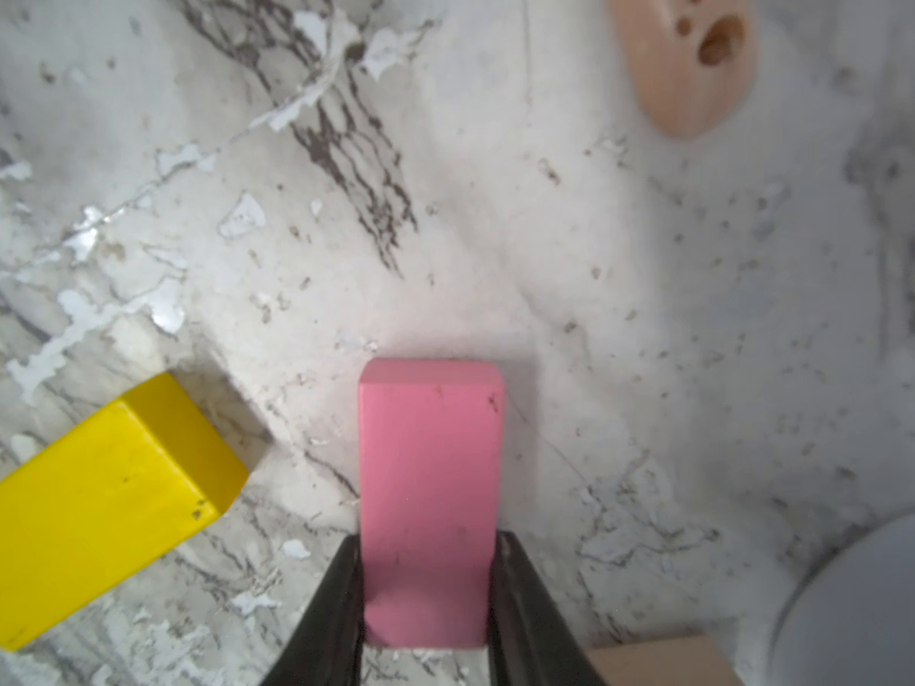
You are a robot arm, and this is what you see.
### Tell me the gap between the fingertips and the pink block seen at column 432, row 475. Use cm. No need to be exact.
~3 centimetres

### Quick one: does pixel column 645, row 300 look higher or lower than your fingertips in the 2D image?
Higher

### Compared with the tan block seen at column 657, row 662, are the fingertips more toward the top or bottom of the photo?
Top

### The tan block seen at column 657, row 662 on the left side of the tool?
No

